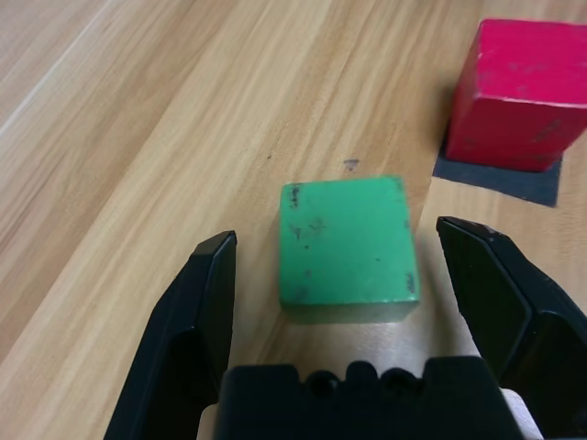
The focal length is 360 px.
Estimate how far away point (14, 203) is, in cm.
17.1
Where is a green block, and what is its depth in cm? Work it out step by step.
Location: (346, 240)
Endpoints: (343, 180), (351, 323)
Apparent span = √((351 - 343)² + (323 - 180)²) = 143 px
Actual span ≈ 5.0 cm
Depth = focal length · actual span / apparent span = 360 · 5.0 / 143 = 12.6 cm
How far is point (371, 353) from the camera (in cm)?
13.1
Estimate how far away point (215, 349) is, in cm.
8.6
